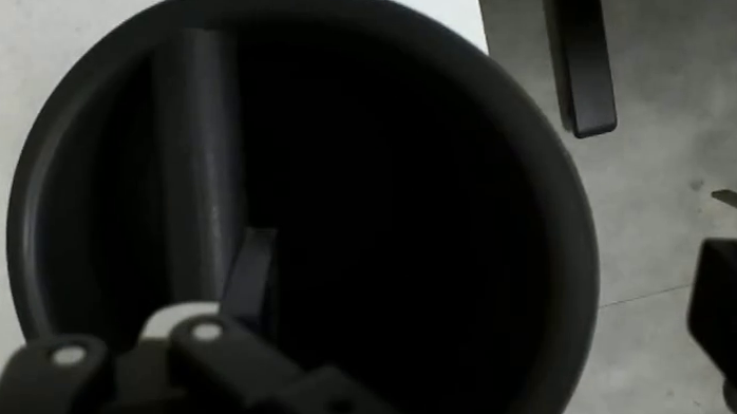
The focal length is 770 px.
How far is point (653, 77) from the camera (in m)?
1.327
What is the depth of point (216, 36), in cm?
22.2
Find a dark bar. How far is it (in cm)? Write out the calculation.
Location: (199, 163)
Edges: (160, 167), (243, 161)
Size in the image = √((243 − 160)² + (167 − 161)²) = 83 px
Actual size ≈ 2.4 cm
Depth = focal length × actual size / size in the image = 770 × 2.4 / 83 = 22.3 cm
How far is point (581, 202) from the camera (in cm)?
20.9
